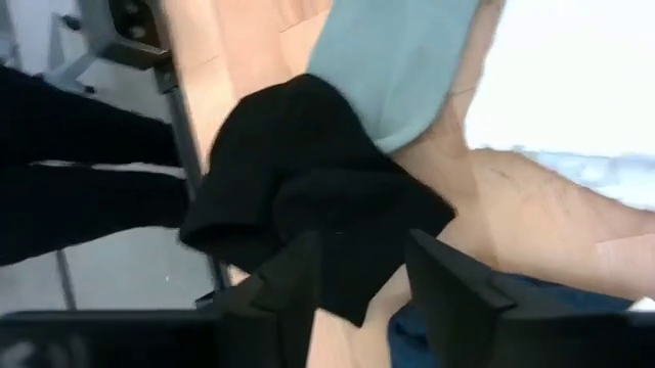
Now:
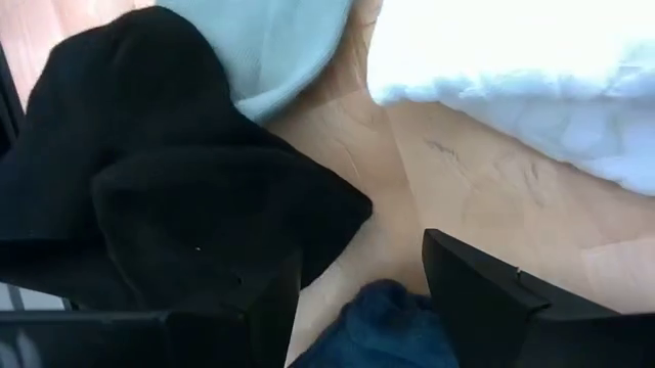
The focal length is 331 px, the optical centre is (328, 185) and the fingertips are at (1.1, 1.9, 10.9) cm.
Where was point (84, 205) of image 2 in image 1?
[269, 205]
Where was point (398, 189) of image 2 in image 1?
[472, 200]
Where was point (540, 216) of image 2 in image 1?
[568, 219]
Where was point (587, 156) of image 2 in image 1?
[598, 185]
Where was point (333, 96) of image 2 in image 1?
[429, 137]
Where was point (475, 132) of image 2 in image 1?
[527, 166]
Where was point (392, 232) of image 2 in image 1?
[466, 228]
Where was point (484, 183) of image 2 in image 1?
[531, 198]
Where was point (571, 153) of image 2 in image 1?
[587, 182]
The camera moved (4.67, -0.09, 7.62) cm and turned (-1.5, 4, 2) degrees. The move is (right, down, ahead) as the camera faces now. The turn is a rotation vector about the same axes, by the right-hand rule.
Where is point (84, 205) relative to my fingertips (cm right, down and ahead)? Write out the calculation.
Match in image 1: (269, 205)
Lens distortion: small
Corrected for the turn = (269, 205) rotated by (1.5, -4, -2) degrees = (246, 199)
Shift in x = 246 - 84 = 162 px
Pixels from centre = 246 - 328 = -82 px
Depth = (focal length × move right - pixels from centre × move ahead) / shift = (331 × 4.67 - (-82) × 7.62) / 162 = (1545.77 - (-624.84)) / 162 = 2170.61 / 162 = 13.4 cm
Right of the camera = (x - centre x) × depth / focal length = (84 - 328) × 13.4 / 331 = -9.9 cm
Down from the camera = (y - centre y) × depth / focal length = (205 - 185) × 13.4 / 331 = 0.8 cm
From the fingertips = (right, down, depth) - fingertips = (-9.9, 0.8, 13.4) - (1.1, 1.9, 10.9) = (-11.0, -1.1, 2.5) cm
Between the fingers? no
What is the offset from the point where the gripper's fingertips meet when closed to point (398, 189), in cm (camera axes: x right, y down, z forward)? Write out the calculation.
Match in image 1: (472, 200)
Lens distortion: small
Corrected for the turn = (472, 200) rotated by (1.5, -4, -2) degrees = (445, 187)
Shift in x = 445 - 398 = 47 px
Pixels from centre = 445 - 328 = 117 px
Depth = (focal length × move right - pixels from centre × move ahead) / shift = (331 × 4.67 - 117 × 7.62) / 47 = (1545.77 - 891.54) / 47 = 654.23 / 47 = 13.9 cm
Right of the camera = (x - centre x) × depth / focal length = (398 - 328) × 13.9 / 331 = 2.9 cm
Down from the camera = (y - centre y) × depth / focal length = (189 - 185) × 13.9 / 331 = 0.2 cm
From the fingertips = (right, down, depth) - fingertips = (2.9, 0.2, 13.9) - (1.1, 1.9, 10.9) = (1.8, -1.7, 3.0) cm
Between the fingers? no
